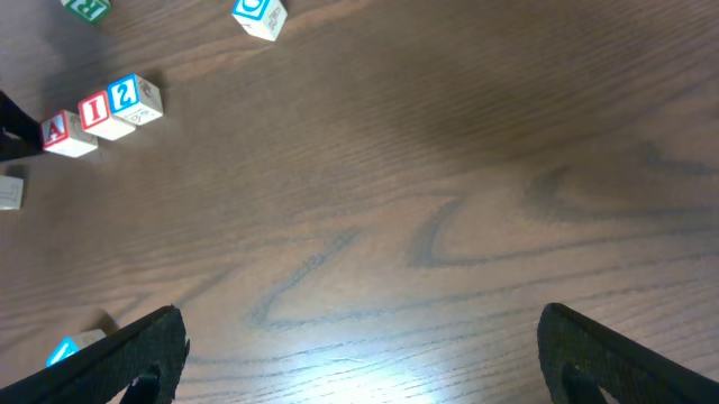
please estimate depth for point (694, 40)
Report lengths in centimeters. Approx. 25.2 centimeters
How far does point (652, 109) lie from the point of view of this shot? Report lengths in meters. Approx. 0.252 meters
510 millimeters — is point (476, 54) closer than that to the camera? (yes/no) Yes
